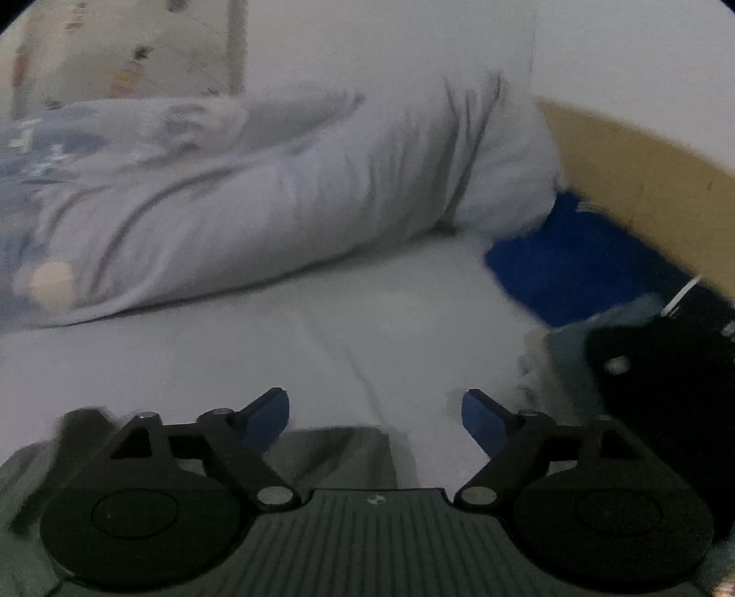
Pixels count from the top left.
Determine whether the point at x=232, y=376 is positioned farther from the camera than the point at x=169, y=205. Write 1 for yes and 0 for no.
0
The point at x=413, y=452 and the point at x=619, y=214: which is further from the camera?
the point at x=619, y=214
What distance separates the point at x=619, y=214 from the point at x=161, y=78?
approximately 51.2 in
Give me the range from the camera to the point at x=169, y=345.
approximately 12.9 in
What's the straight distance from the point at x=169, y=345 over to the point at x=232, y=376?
approximately 3.7 in
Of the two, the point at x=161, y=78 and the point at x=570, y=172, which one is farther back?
the point at x=570, y=172
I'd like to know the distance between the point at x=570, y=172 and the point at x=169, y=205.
approximately 39.8 in
